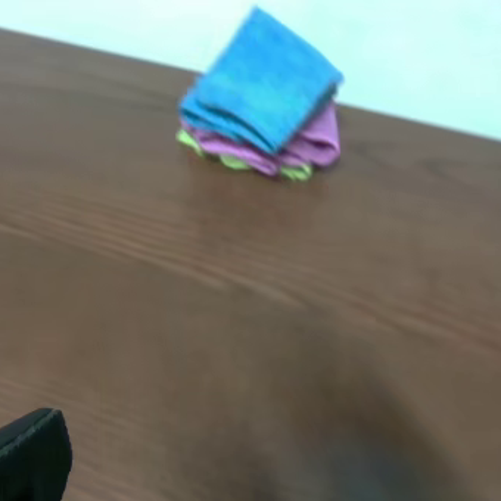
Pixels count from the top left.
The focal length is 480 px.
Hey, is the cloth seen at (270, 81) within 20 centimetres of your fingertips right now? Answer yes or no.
No.
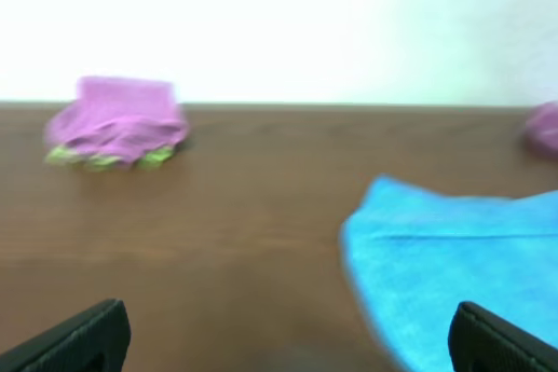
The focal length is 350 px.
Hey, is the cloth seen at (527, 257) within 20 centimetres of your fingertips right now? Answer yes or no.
No.
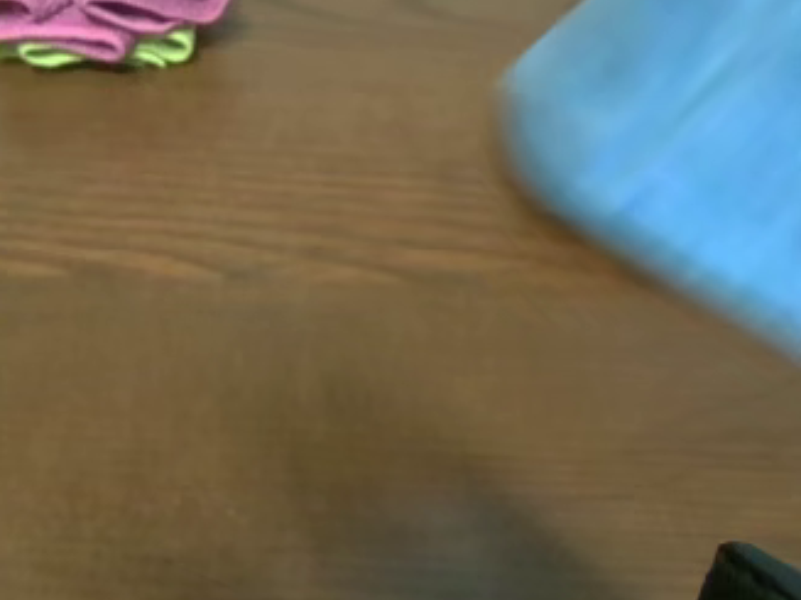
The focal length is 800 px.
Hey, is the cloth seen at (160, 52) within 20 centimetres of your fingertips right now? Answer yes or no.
No.
